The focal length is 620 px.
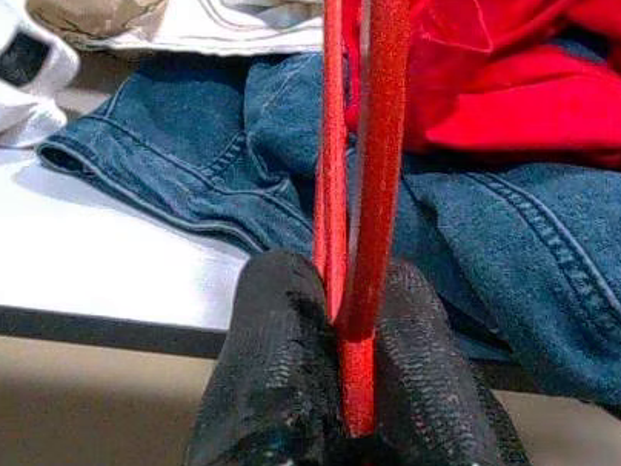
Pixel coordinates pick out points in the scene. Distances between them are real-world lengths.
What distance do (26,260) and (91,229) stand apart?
3.0cm

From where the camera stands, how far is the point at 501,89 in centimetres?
24.5

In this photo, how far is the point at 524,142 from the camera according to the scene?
8.77 inches

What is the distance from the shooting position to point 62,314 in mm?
223

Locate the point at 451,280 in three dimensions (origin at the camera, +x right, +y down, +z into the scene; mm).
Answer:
(49, 17, 221)

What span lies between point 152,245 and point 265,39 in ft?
0.441

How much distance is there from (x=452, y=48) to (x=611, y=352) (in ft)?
0.362

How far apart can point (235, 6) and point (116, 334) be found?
0.816 ft

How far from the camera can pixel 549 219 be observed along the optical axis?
203 millimetres

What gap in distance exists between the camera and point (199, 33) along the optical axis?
1.167ft

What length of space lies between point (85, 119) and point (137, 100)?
0.035m

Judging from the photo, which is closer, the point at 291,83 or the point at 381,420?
the point at 381,420

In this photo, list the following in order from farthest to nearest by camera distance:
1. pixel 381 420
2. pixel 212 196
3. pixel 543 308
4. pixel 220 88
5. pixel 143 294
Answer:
1. pixel 220 88
2. pixel 212 196
3. pixel 143 294
4. pixel 543 308
5. pixel 381 420

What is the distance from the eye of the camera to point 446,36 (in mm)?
232

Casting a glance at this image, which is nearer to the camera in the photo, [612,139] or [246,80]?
[612,139]

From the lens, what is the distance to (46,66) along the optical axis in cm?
30.1

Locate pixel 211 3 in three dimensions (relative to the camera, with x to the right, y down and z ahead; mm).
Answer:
(-63, -144, 385)

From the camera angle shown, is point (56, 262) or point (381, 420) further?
point (56, 262)

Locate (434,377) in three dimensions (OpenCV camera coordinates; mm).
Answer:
(12, 14, 62)

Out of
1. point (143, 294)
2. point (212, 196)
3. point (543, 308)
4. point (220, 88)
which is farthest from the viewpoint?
point (220, 88)

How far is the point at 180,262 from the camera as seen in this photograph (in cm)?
25.3

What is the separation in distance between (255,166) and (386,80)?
23.3 cm

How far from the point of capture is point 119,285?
238 mm
